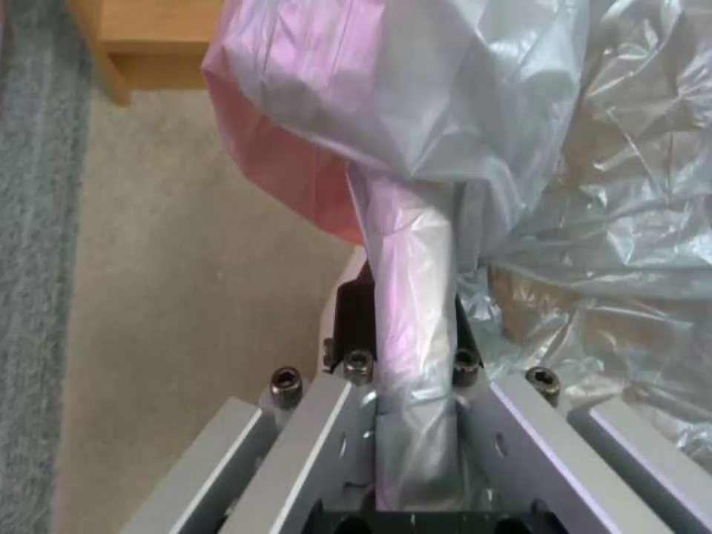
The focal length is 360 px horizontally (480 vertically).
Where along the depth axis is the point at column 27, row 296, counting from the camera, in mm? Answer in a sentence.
I'd estimate 330 millimeters.
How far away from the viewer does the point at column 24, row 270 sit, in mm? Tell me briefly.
Roughly 335 millimeters from the viewpoint.
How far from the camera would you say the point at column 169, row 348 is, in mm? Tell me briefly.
Maybe 342 millimeters.
